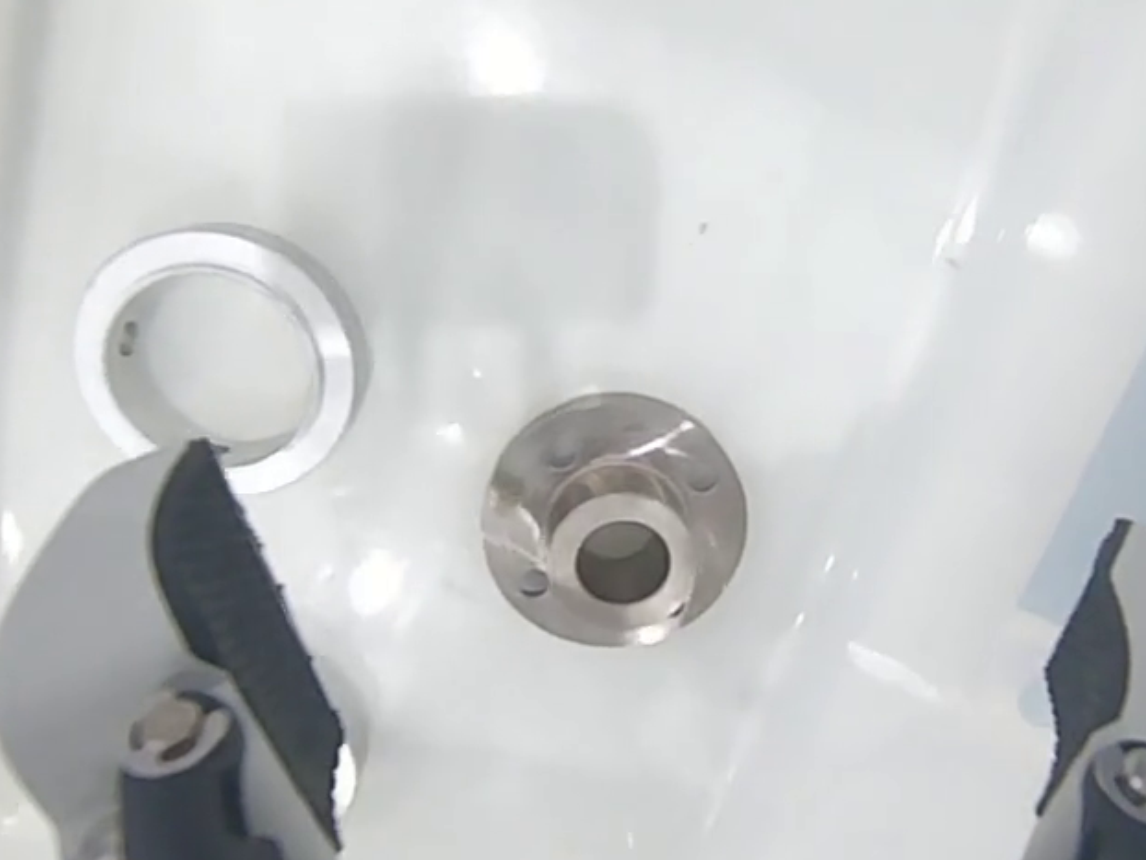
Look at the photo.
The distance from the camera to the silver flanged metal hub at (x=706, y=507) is 190 mm.
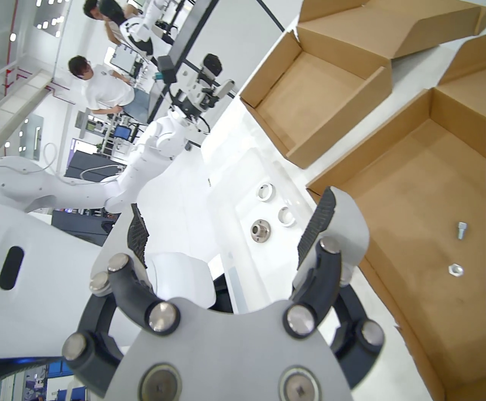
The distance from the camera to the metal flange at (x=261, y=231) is 426 mm.
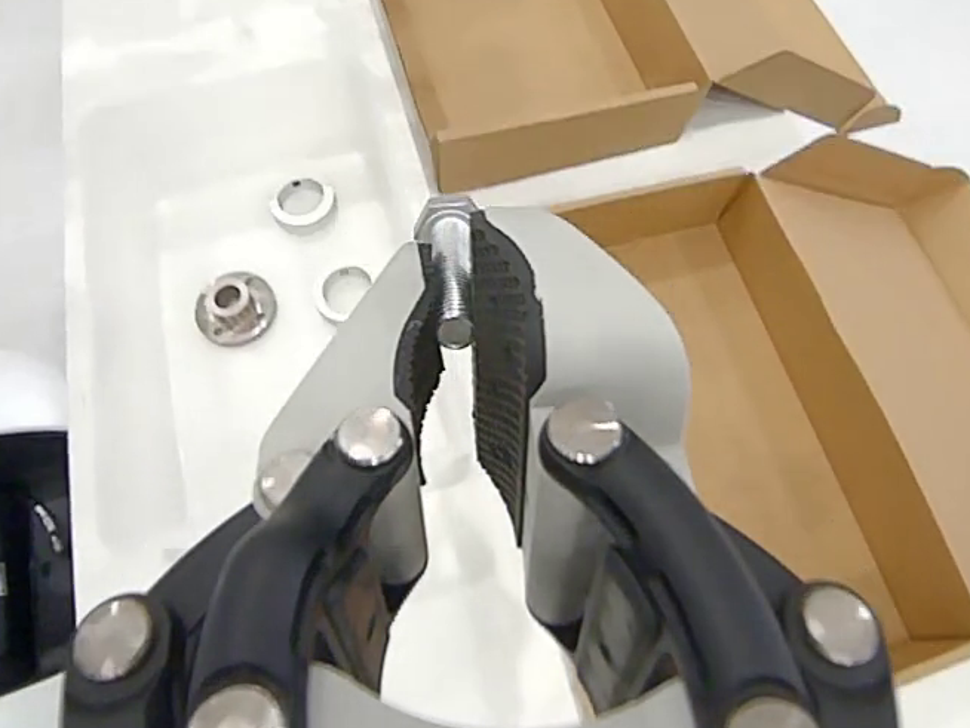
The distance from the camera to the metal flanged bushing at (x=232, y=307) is 510 mm.
